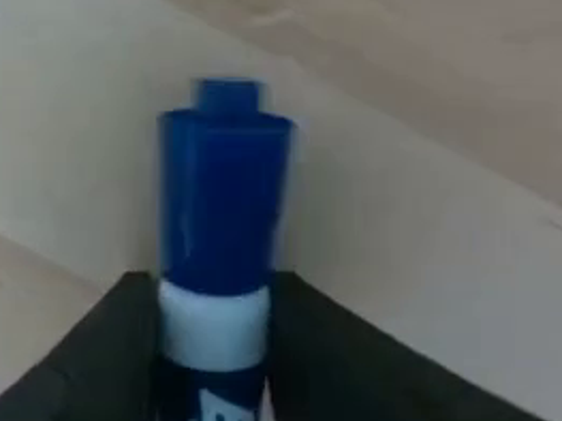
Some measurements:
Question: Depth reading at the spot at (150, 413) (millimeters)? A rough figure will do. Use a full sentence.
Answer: From the lens, the spot at (150, 413) is about 88 mm away.

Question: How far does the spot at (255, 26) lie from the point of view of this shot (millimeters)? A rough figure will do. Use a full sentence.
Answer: The distance between the lens and the spot at (255, 26) is 97 mm.

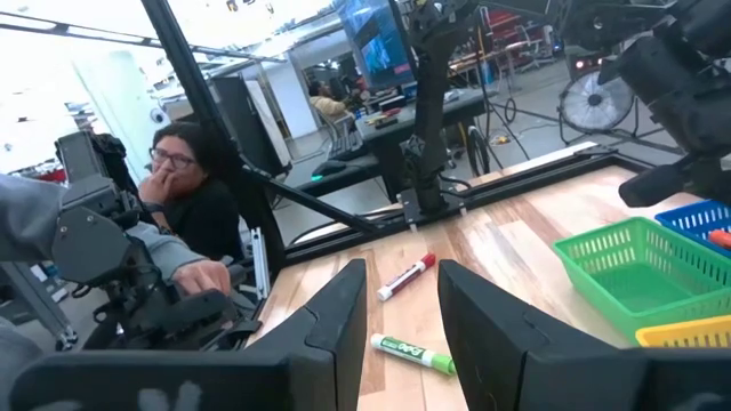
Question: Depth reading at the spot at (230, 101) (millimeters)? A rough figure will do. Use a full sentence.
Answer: From the lens, the spot at (230, 101) is about 4455 mm away.

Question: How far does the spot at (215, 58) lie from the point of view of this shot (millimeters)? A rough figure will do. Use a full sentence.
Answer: The distance between the lens and the spot at (215, 58) is 4336 mm.

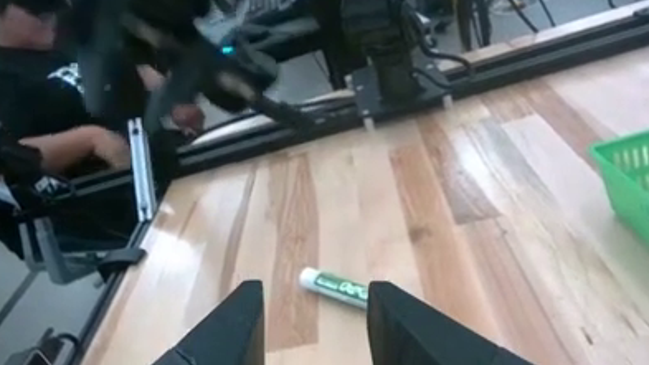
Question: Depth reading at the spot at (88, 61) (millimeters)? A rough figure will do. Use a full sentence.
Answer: From the lens, the spot at (88, 61) is about 333 mm away.

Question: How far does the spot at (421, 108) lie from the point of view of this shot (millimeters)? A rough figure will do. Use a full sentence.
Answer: The distance between the lens and the spot at (421, 108) is 745 mm.

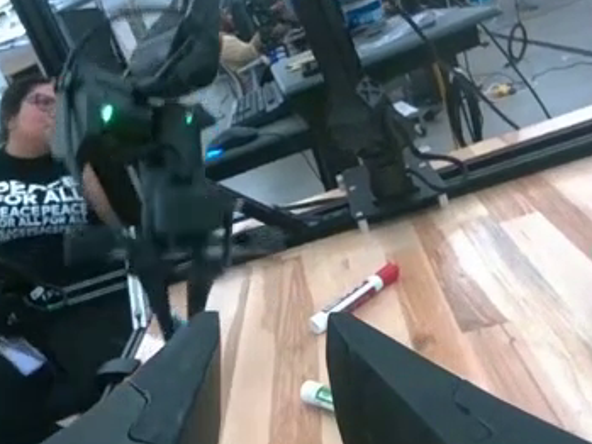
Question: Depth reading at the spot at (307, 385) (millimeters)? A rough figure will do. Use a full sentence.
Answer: From the lens, the spot at (307, 385) is about 480 mm away.

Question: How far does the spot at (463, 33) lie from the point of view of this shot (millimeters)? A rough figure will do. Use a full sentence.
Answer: The distance between the lens and the spot at (463, 33) is 1175 mm.

